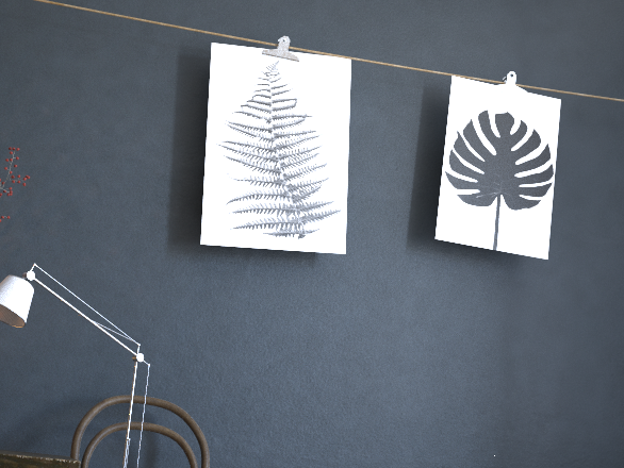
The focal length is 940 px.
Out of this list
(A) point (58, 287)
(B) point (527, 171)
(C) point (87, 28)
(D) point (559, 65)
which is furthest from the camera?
(D) point (559, 65)

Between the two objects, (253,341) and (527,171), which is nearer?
(253,341)

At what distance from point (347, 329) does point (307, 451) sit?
0.42m

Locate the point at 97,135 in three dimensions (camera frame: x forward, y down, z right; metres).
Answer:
(2.97, -0.31, -0.68)

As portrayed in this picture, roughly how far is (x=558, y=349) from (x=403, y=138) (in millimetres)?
891

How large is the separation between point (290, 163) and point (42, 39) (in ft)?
2.87

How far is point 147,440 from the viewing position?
280cm

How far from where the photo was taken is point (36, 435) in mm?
2717

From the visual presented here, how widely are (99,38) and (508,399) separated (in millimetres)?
1783

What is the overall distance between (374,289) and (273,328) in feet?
1.21

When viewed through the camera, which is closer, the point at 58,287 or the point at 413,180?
the point at 58,287

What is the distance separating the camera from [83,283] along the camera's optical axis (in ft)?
9.37

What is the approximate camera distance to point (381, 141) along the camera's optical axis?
3.23 m

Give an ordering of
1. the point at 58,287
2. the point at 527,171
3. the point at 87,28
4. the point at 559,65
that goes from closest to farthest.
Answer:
the point at 58,287 → the point at 87,28 → the point at 527,171 → the point at 559,65

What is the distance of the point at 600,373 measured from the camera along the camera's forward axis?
3.27 meters

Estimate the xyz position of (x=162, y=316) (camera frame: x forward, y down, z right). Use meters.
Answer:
(2.90, 0.26, -0.46)

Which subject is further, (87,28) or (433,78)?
(433,78)

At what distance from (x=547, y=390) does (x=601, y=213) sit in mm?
672

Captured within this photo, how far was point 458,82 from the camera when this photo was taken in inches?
127

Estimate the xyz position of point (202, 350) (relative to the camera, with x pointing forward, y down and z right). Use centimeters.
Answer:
(291, 36, -34)

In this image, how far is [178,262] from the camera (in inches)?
116

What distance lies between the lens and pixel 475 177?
3.18m

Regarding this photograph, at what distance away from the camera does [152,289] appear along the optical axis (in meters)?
2.91
